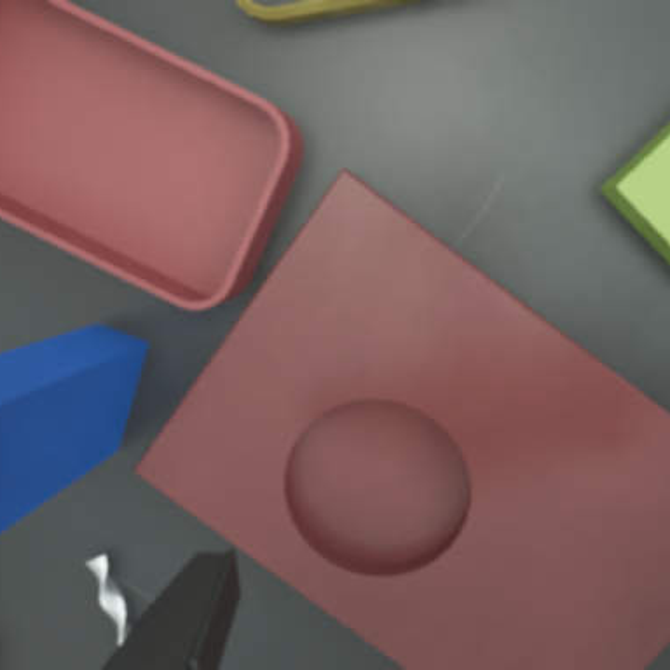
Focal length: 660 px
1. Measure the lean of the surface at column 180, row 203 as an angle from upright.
90 degrees
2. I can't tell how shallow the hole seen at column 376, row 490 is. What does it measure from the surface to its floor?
7 mm
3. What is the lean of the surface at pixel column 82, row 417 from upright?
0 degrees
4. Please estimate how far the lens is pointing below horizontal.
76 degrees
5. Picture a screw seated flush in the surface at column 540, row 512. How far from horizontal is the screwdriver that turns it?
90 degrees
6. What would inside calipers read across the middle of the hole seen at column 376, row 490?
44 mm
